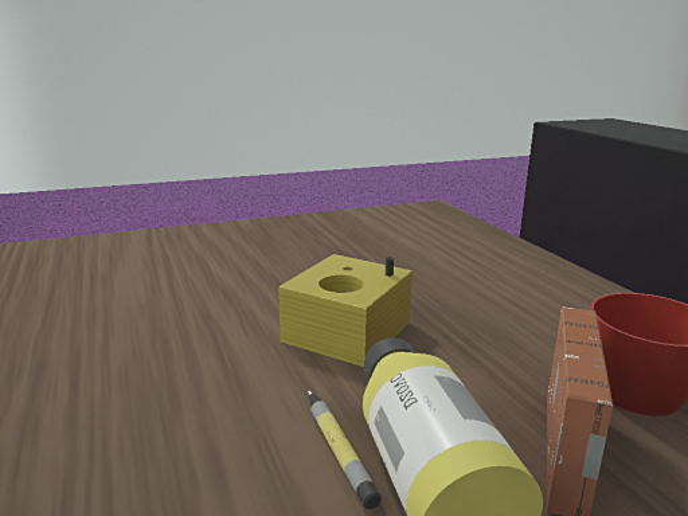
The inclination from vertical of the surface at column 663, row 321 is 7 deg.
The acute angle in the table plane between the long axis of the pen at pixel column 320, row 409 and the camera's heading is 21 deg.
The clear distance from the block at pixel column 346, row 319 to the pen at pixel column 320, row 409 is 2 in.
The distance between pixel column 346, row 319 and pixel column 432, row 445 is 6 in.
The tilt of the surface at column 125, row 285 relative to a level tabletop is 0 deg.
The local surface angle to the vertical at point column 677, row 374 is 9 deg.
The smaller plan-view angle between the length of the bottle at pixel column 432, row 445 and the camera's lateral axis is 77 deg.
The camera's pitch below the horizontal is 21 deg.
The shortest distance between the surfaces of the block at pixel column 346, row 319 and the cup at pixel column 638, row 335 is 5 in.
